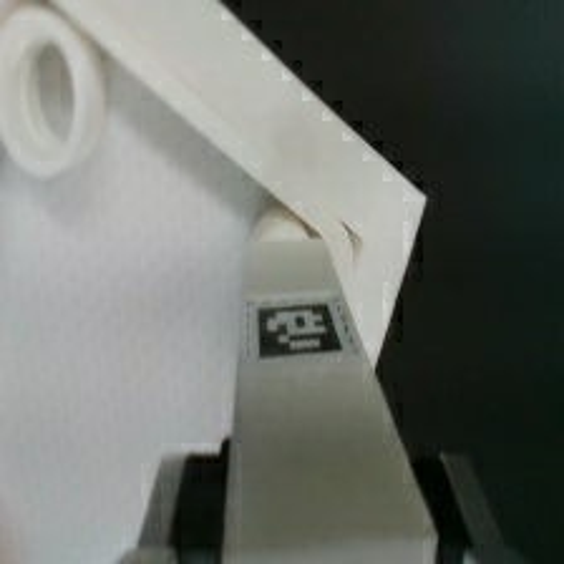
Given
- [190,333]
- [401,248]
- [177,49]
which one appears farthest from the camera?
[190,333]

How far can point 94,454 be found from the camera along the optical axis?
197 millimetres

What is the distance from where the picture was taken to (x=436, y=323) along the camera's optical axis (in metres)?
0.21

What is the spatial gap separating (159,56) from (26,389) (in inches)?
4.49

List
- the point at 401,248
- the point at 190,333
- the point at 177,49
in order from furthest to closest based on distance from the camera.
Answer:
the point at 190,333 → the point at 401,248 → the point at 177,49

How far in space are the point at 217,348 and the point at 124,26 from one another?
90 mm

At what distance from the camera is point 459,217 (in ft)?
0.66

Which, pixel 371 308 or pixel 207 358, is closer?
pixel 371 308

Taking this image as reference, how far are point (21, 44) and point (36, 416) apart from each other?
0.327 feet

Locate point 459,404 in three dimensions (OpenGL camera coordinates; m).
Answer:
(0.093, -0.038, -0.215)

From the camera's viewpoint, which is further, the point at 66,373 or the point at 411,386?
the point at 411,386

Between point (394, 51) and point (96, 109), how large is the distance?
0.13m

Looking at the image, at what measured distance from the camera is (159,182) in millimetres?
181

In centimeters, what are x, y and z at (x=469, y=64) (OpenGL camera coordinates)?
(8.7, 5.7, -18.9)

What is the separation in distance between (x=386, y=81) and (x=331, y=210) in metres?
0.05

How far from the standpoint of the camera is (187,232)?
0.19 metres

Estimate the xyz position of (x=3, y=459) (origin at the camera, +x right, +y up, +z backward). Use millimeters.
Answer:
(-137, -50, -193)

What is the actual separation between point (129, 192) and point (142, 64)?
0.04 metres

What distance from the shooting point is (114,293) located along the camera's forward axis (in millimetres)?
187

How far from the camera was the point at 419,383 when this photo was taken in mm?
211

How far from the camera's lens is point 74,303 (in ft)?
0.61

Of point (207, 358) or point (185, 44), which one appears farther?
point (207, 358)

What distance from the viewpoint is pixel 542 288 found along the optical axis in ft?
0.69
